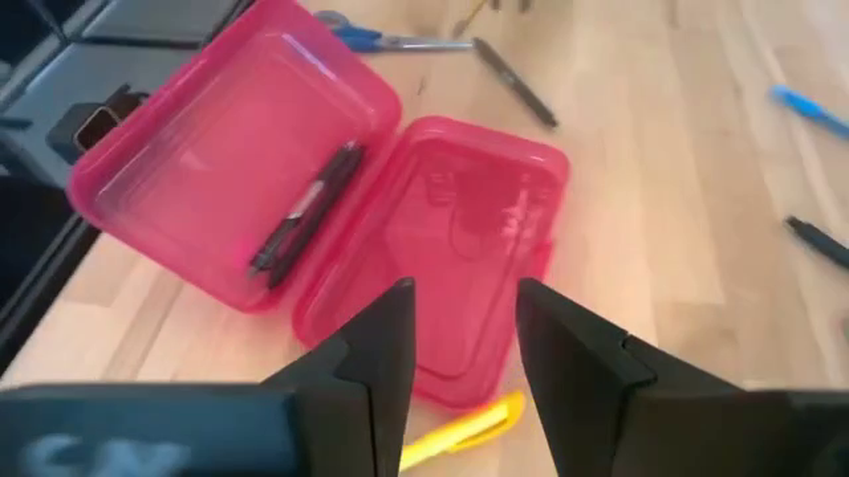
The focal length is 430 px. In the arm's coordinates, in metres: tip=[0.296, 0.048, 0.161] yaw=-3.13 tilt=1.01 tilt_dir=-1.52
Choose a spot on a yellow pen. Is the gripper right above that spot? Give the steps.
Yellow pen: at (491, 422)
Going straight down, the gripper lands at: (460, 445)
Offset right in the picture ≈ 0.017 m
Offset up in the picture ≈ 0.012 m
Picture right, in the arm's axes = (cos(yaw), sin(yaw)) = (cos(-3.13), sin(-3.13)) = (-1.000, -0.012)
Picture up, in the arm's axes = (-sin(yaw), cos(yaw)) = (0.012, -1.000)
Move = offset right × picture right + offset up × picture up = 0.017 × (-1.000, -0.012) + 0.012 × (0.012, -1.000) = (-0.017, -0.012) m
New position = tip + move = (0.296, 0.048) + (-0.017, -0.012) = (0.279, 0.036) m
Distance to move = √((-0.017)² + (-0.012)²) = 0.021 m
Lined up (within 0.02 m)? 0.021 ≥ 0.02, so no
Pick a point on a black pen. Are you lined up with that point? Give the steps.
Black pen: at (337, 180)
Going straight down, the gripper lands at: (460, 445)
Offset right in the picture ≈ -0.088 m
Offset up in the picture ≈ 0.190 m
Picture right, in the arm's axes = (cos(yaw), sin(yaw)) = (cos(-3.13), sin(-3.13)) = (-1.000, -0.012)
Picture up, in the arm's axes = (-sin(yaw), cos(yaw)) = (0.012, -1.000)
Move = offset right × picture right + offset up × picture up = -0.088 × (-1.000, -0.012) + 0.190 × (0.012, -1.000) = (0.090, -0.189) m
New position = tip + move = (0.296, 0.048) + (0.090, -0.189) = (0.386, -0.141) m
Distance to move = √(0.090² + (-0.189)²) = 0.209 m
Lined up (within 0.02 m)? 0.209 ≥ 0.02, so no
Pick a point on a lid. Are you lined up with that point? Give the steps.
Lid: at (190, 183)
Going straight down, the gripper lands at: (460, 445)
Offset right in the picture ≈ -0.173 m
Offset up in the picture ≈ 0.151 m
Picture right, in the arm's axes = (cos(yaw), sin(yaw)) = (cos(-3.13), sin(-3.13)) = (-1.000, -0.012)
Picture up, in the arm's axes = (-sin(yaw), cos(yaw)) = (0.012, -1.000)
Move = offset right × picture right + offset up × picture up = -0.173 × (-1.000, -0.012) + 0.151 × (0.012, -1.000) = (0.175, -0.149) m
New position = tip + move = (0.296, 0.048) + (0.175, -0.149) = (0.471, -0.101) m
Distance to move = √(0.175² + (-0.149)²) = 0.230 m
Lined up (within 0.02 m)? 0.230 ≥ 0.02, so no
